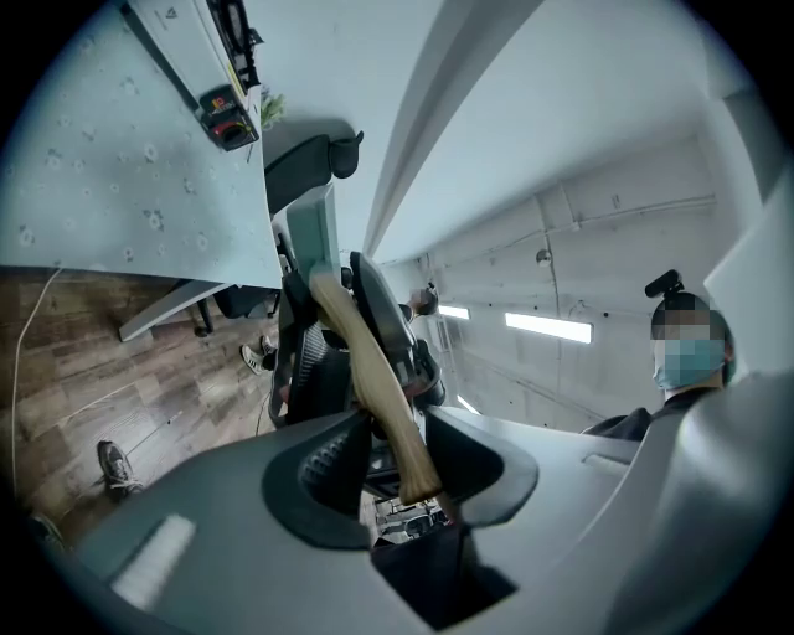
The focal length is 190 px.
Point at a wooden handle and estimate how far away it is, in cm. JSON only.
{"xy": [365, 360], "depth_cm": 9.7}
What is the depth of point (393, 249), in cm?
303.3
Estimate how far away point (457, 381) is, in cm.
500.9
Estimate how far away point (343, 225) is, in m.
1.766
